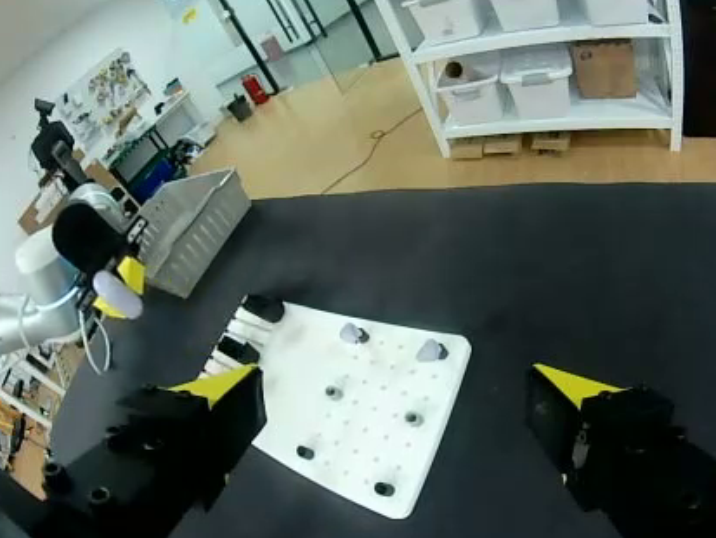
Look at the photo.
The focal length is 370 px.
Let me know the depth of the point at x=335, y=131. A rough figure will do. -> From where the picture was taken, the point at x=335, y=131 is about 2.63 metres away.
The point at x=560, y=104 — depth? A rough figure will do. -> The point at x=560, y=104 lies at roughly 1.26 metres from the camera.
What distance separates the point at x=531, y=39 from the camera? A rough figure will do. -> The point at x=531, y=39 appears at a camera distance of 1.06 metres.
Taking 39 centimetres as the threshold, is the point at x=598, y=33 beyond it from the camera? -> Yes
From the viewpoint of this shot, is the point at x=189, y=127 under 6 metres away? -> Yes
